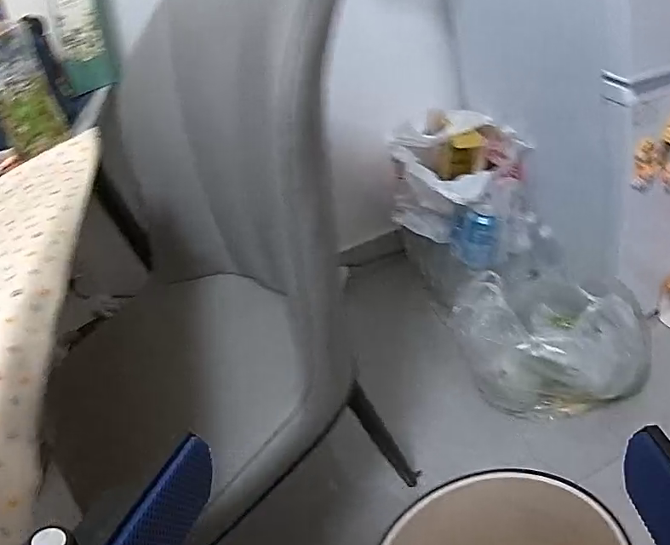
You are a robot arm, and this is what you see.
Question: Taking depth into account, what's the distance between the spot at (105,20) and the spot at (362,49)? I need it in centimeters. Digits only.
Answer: 57.0

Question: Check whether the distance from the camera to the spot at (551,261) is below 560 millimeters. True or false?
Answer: False.

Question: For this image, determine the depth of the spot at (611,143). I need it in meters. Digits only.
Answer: 0.768

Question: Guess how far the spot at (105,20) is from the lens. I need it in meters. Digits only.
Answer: 0.912

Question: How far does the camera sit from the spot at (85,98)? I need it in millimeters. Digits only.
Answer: 878

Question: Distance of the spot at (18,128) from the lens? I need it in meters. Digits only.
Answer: 0.597

